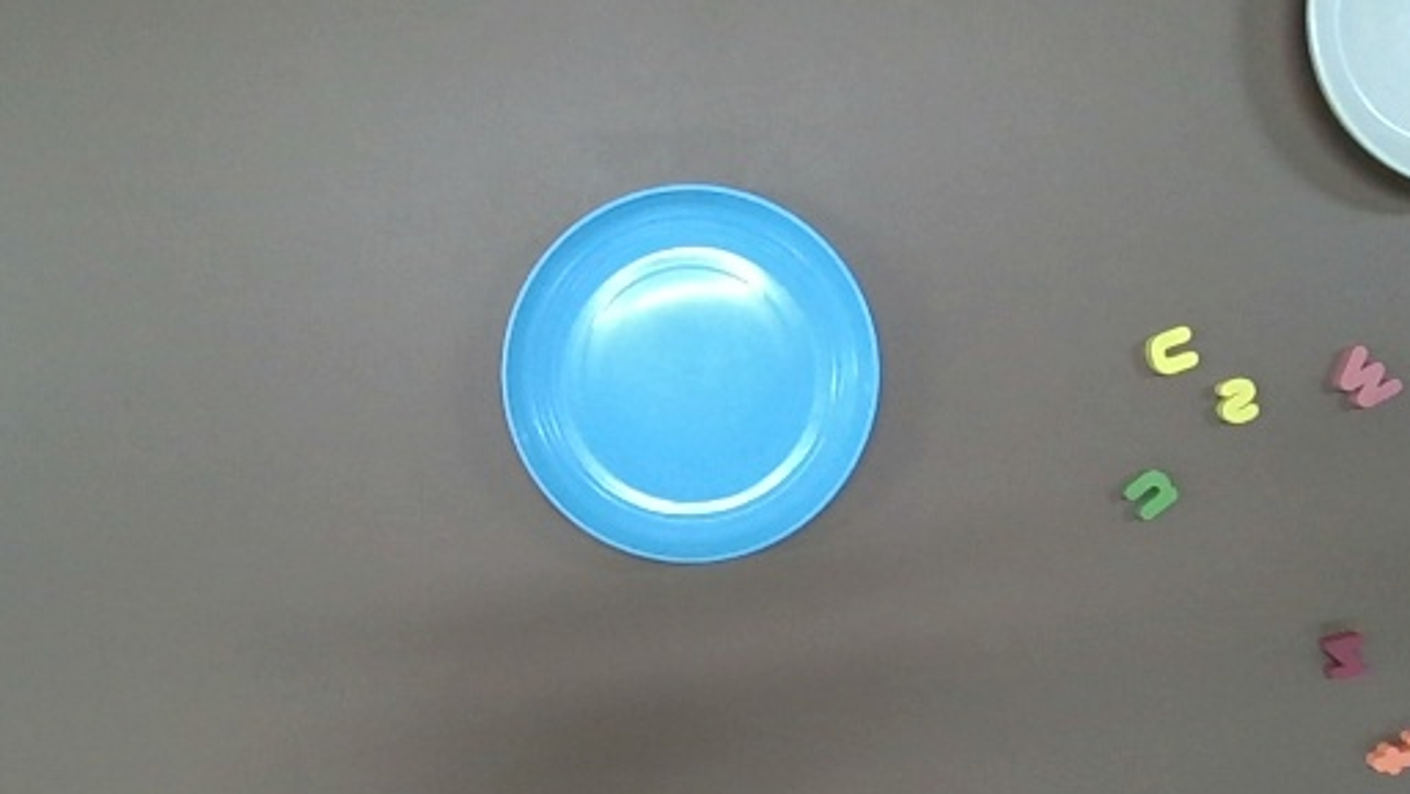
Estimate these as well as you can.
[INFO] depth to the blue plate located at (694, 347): 22.6 in
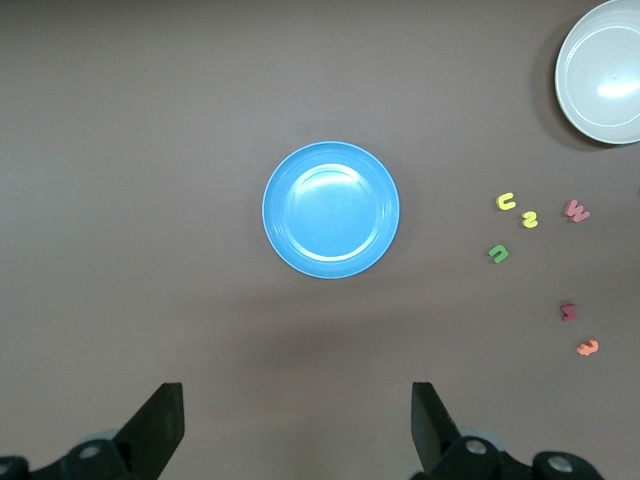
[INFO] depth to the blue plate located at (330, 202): 22.6 in
